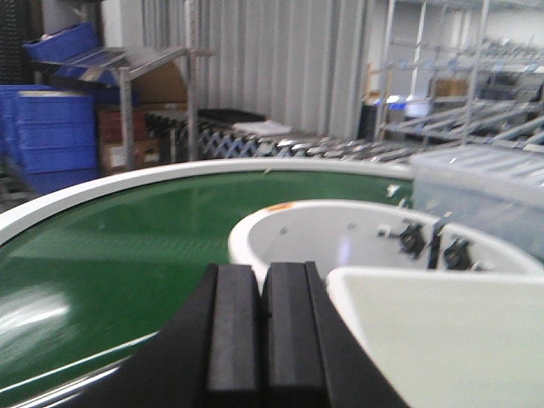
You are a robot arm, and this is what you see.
In this photo, of the box at [433, 341] and the green belt at [127, 255], the one closer to the camera is the box.
Measured point to point, the box at [433, 341] and the green belt at [127, 255] are 26.9 in apart.
Between the point at [201, 282] and the point at [172, 216], the greater distance from the camera belongs to the point at [172, 216].
From the viewpoint of this photo, the point at [410, 382] is 16.6 in away.
Of the point at [183, 201] and the point at [497, 184], the one nearer the lens is the point at [497, 184].
The point at [149, 177] is at a depth of 56.8 in.
The camera is separated from the point at [457, 311] by 15.7 in.
